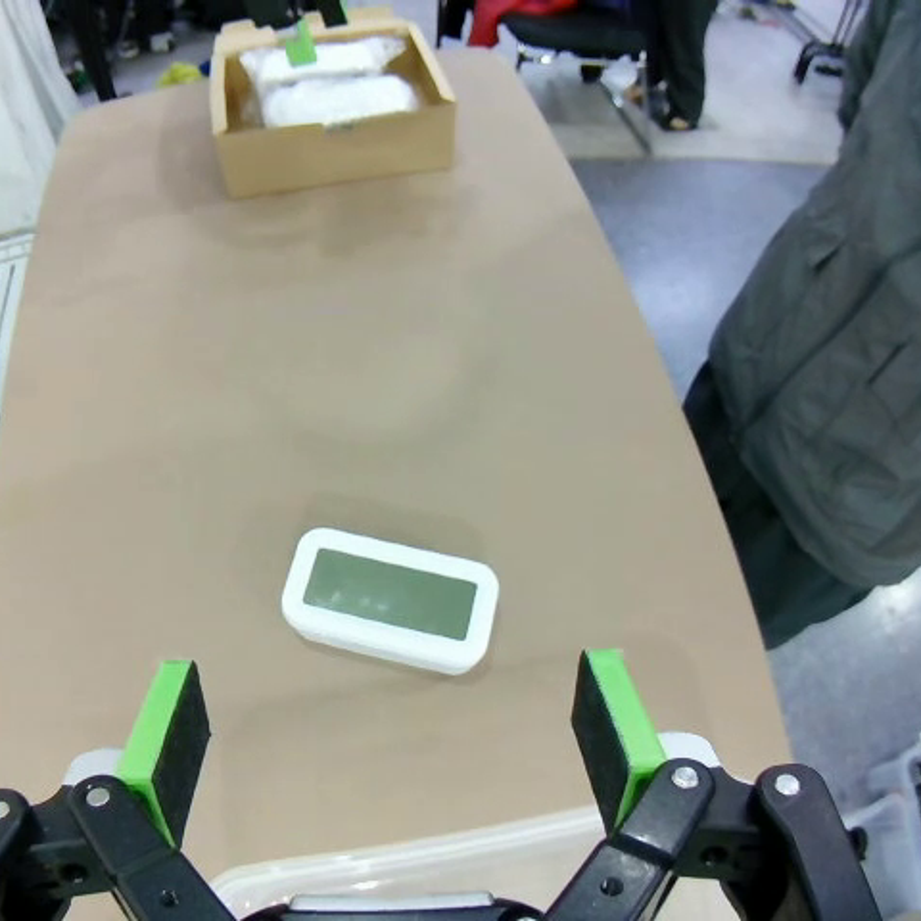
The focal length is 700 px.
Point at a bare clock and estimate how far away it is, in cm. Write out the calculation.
Position in the image: (392, 601)
Opposite edges: (289, 576), (492, 624)
Size in the image = sqrt((492 - 289)^2 + (624 - 576)^2) = 209 px
Actual size: about 13.6 cm
Distance from the camera = focal length * actual size / size in the image = 700 * 13.6 / 209 = 45.6 cm
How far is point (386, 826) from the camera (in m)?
0.419
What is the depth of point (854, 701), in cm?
128.6
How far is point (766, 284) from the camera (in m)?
0.591
